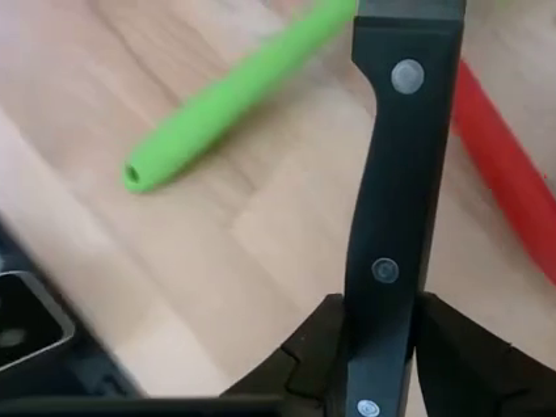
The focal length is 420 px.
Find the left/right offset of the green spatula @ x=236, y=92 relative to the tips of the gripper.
Best guess: 45 millimeters to the left.

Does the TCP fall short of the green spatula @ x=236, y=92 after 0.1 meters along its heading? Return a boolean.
False

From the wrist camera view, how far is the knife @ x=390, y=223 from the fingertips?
Estimated at 28 millimeters.

